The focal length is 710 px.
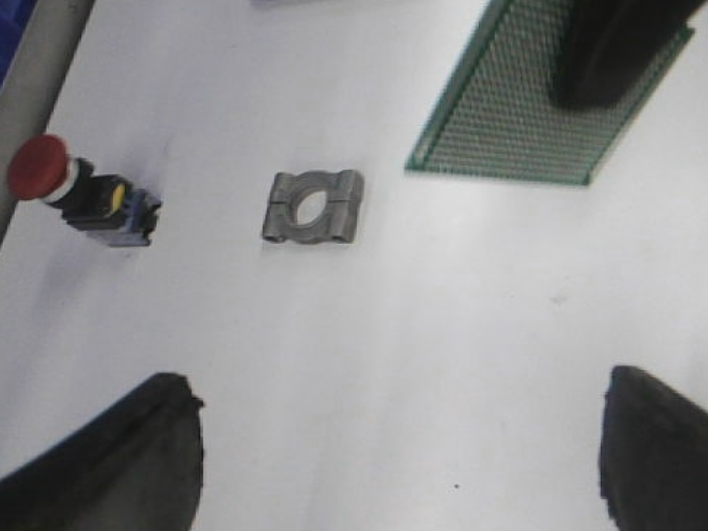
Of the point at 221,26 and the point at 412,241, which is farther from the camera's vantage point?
the point at 221,26

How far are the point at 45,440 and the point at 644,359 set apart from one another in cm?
31.5

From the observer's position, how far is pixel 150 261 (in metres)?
0.422

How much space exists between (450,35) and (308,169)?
0.107 m

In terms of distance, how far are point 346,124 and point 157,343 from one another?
0.519 ft

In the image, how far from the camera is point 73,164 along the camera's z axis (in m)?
0.383

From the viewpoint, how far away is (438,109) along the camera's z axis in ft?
0.681

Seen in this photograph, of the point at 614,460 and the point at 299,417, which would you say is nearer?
the point at 614,460

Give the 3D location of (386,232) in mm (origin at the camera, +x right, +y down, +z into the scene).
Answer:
(16, -16, 357)

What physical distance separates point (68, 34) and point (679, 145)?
0.438 metres

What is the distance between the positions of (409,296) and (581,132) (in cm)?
13.0

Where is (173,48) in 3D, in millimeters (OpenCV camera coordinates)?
(-121, -146, 488)

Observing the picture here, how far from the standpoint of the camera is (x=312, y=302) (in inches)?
14.23

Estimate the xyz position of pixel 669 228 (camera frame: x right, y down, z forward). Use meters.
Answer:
(0.132, -0.015, 0.294)

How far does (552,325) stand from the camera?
0.302 metres

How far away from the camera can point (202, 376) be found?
1.228ft

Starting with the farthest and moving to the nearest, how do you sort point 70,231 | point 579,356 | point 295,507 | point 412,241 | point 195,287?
point 70,231, point 195,287, point 412,241, point 295,507, point 579,356

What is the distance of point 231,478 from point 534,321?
0.161 metres

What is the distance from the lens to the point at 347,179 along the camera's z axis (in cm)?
36.6

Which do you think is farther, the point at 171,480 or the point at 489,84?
the point at 489,84

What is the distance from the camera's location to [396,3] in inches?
16.31

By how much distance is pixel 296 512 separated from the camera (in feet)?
1.061

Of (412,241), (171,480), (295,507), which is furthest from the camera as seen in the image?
(412,241)
